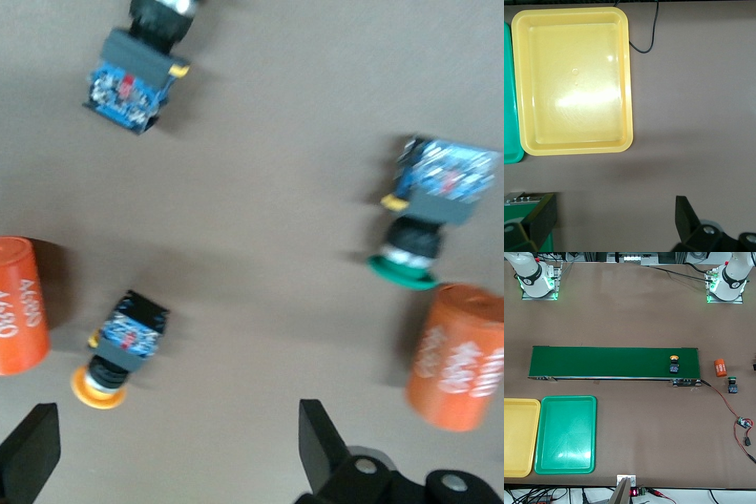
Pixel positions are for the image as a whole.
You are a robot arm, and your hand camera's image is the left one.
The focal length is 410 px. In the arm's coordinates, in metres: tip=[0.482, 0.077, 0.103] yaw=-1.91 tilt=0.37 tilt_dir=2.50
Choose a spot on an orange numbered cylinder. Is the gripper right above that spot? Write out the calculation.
Orange numbered cylinder: at (466, 356)
Going straight down, the gripper lands at: (210, 276)
Offset right in the image ≈ 0.150 m
Offset up in the image ≈ -0.026 m
Image right, in the arm's axes = (cos(yaw), sin(yaw)) = (cos(-1.91), sin(-1.91)) = (-0.333, -0.943)
Image up, in the arm's axes = (-sin(yaw), cos(yaw)) = (0.943, -0.333)
Move = offset right × image right + offset up × image up = 0.150 × (-0.333, -0.943) + (-0.026) × (0.943, -0.333) = (-0.074, -0.133) m
New position = tip + move = (0.482, 0.077) + (-0.074, -0.133) = (0.408, -0.056) m
Length of the move = √((-0.074)² + (-0.133)²) = 0.152 m
Lined up (within 0.02 m)? 0.152 ≥ 0.02, so no
